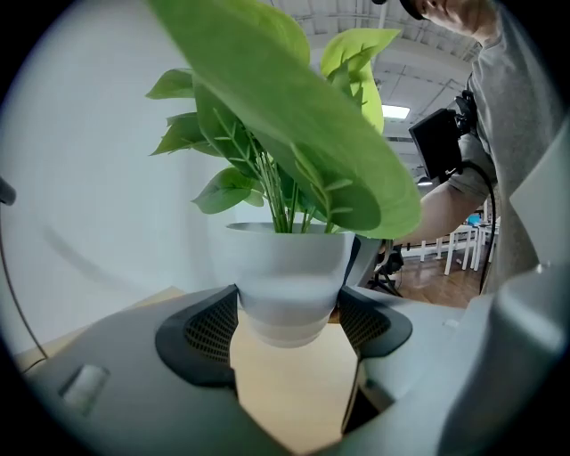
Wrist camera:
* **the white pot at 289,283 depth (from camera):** 6.4 cm
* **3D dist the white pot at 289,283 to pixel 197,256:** 84.7 cm
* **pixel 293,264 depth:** 6.1 cm
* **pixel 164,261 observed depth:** 50.6 cm
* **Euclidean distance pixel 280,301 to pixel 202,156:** 99.1 cm
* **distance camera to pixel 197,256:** 70.5 cm
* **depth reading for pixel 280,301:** 6.7 cm
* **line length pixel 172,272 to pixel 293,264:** 78.1 cm
